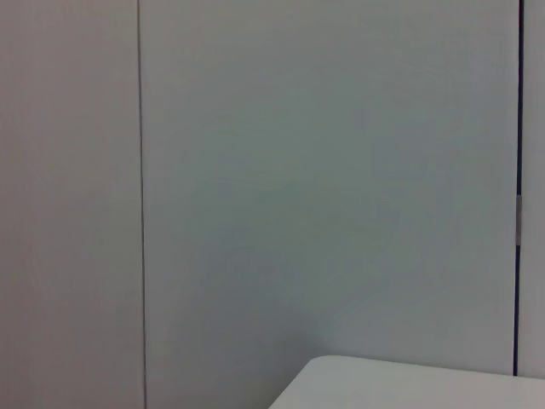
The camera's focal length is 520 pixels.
> Estimate the distance from the camera to the wall near (x=324, y=170). In inches, please. Answer in JSON.
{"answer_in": 20.8}
> From this vantage point, how far off is the point at (x=123, y=105)? In inches, please. Answer in JSON.
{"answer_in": 24.1}
> At what distance from the camera does the point at (x=378, y=29) appear? In inches, please. Answer in JSON.
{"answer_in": 19.5}
